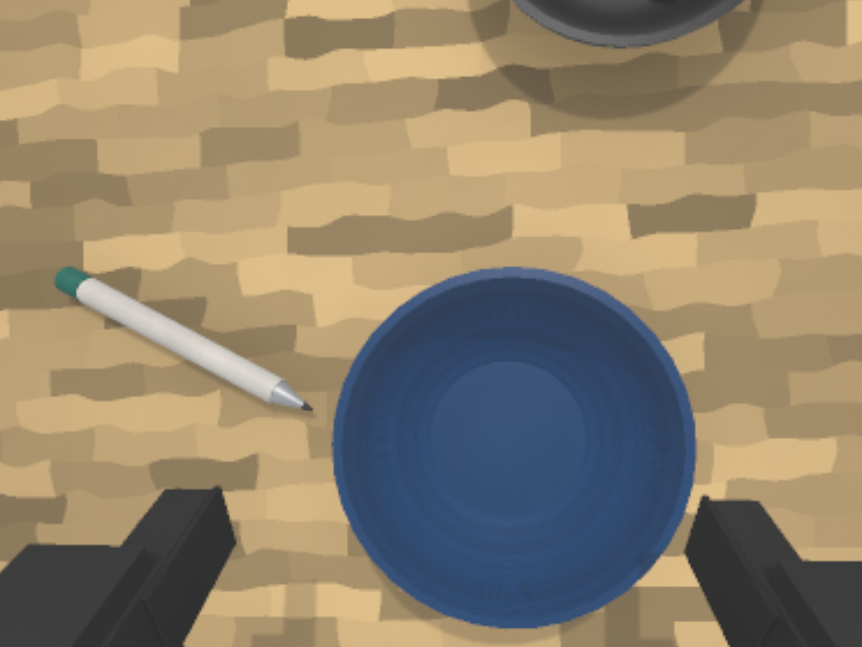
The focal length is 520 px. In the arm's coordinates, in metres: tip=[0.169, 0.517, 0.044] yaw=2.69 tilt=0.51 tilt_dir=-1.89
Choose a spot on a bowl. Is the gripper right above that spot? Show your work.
Bowl: at (513, 448)
Spot straight below the gripper: (475, 470)
Offset right in the image ≈ 0.013 m
Offset up in the image ≈ 0.008 m
Image right, in the arm's axes = (cos(yaw), sin(yaw)) = (cos(2.69), sin(2.69)) = (-0.900, 0.436)
Image up, in the arm's axes = (-sin(yaw), cos(yaw)) = (-0.436, -0.900)
Move = offset right × image right + offset up × image up = 0.013 × (-0.900, 0.436) + 0.008 × (-0.436, -0.900) = (-0.015, -0.002) m
Goal = tip + move = (0.169, 0.517) + (-0.015, -0.002) = (0.154, 0.515) m
Length of the move = √((-0.015)² + (-0.002)²) = 0.015 m
Lined up (within 0.02 m)? 0.015 < 0.02, so yes
